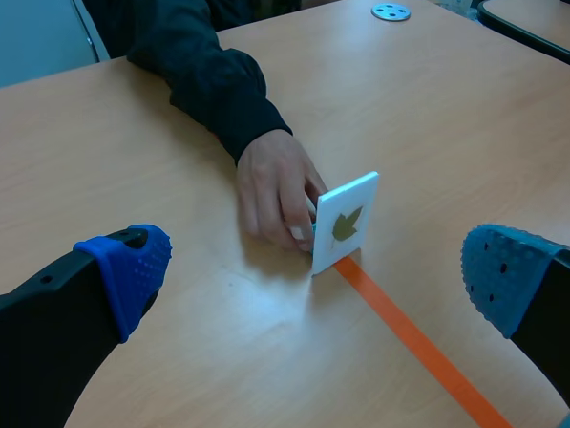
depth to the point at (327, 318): 315 mm.
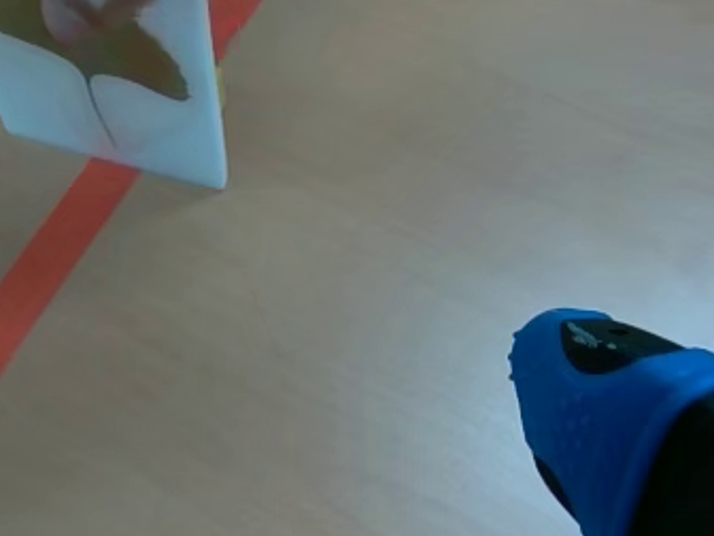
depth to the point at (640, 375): 92 mm.
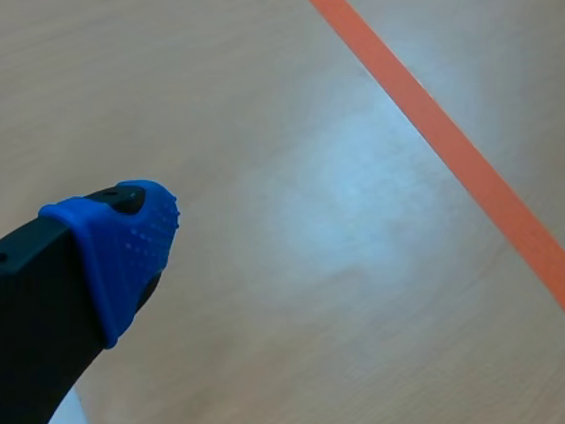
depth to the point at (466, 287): 237 mm.
